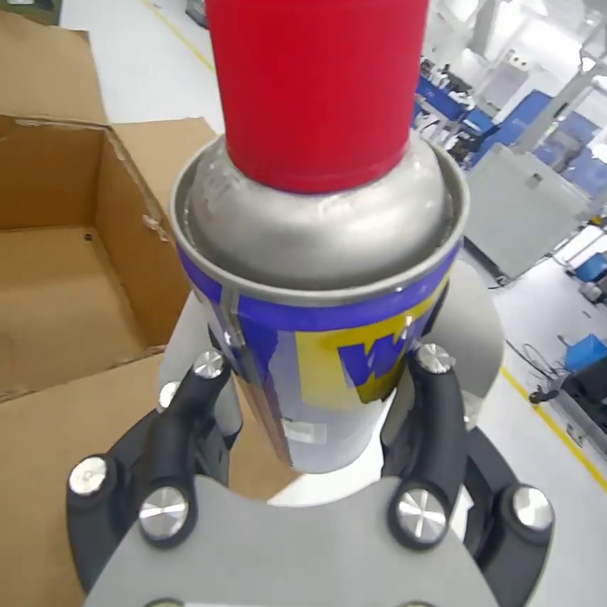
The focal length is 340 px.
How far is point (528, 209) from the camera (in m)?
2.897
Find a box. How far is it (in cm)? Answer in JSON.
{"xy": [3, 190], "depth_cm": 38.5}
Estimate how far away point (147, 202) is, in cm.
36.0
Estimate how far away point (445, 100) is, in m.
2.912
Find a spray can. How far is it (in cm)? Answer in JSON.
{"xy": [319, 223], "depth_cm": 6.3}
